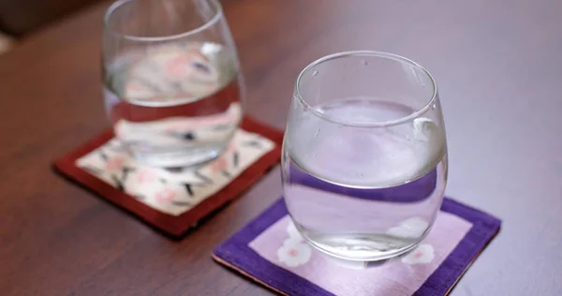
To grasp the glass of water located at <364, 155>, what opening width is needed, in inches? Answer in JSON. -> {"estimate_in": 3.0}
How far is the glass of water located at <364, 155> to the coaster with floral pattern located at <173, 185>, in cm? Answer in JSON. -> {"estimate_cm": 14.2}
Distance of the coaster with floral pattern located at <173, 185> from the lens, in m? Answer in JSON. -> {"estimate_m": 0.598}
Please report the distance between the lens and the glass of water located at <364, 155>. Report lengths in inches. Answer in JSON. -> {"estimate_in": 19.7}
